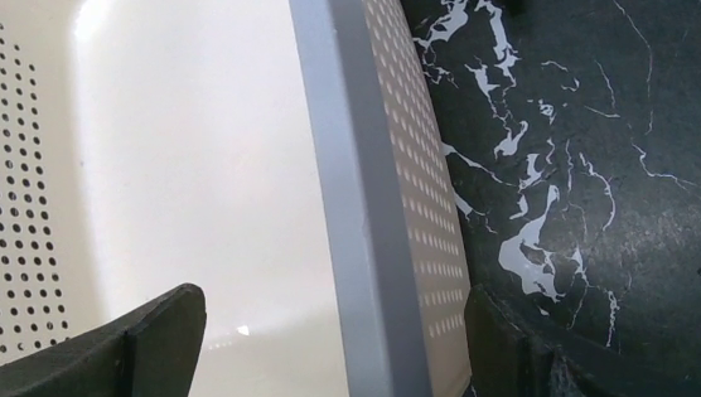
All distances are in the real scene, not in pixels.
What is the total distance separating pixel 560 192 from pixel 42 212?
0.31 meters

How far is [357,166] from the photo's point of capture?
0.364 feet

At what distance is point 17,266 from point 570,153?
0.32m

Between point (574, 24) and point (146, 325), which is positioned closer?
point (146, 325)

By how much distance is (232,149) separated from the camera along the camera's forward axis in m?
0.34

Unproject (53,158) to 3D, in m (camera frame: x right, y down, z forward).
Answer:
(-0.197, -0.026, 0.368)

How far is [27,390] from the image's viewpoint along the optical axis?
73 millimetres

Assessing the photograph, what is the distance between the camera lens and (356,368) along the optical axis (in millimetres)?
108

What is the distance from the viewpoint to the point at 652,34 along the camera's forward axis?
0.892 feet

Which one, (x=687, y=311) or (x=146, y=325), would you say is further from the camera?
(x=687, y=311)

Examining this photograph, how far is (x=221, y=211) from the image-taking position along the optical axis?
337 millimetres

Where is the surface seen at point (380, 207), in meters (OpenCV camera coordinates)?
(0.006, 0.002, 0.113)

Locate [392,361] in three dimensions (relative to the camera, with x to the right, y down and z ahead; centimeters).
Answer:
(0.8, 3.2, 10.5)

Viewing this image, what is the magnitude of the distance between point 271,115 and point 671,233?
22.5 centimetres

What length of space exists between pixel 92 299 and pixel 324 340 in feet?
0.54

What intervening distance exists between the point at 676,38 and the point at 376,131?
22.4cm

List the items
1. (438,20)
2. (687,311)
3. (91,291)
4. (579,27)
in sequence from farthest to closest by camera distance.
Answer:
(91,291) > (438,20) > (579,27) > (687,311)

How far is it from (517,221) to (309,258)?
0.12 metres

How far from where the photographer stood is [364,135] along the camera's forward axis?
0.377ft

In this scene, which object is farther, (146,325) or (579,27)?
(579,27)

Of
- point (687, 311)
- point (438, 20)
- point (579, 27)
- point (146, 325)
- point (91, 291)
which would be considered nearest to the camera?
point (146, 325)

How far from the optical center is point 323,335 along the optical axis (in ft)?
0.99

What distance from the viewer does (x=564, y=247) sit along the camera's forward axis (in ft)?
0.89
